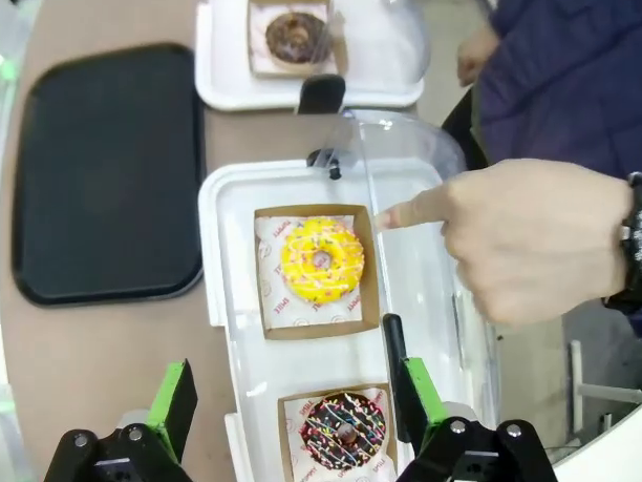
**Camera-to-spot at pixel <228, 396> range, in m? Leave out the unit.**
0.400

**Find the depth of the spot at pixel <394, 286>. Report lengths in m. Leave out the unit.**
0.458

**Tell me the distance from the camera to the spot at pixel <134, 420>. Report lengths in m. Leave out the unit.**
0.093

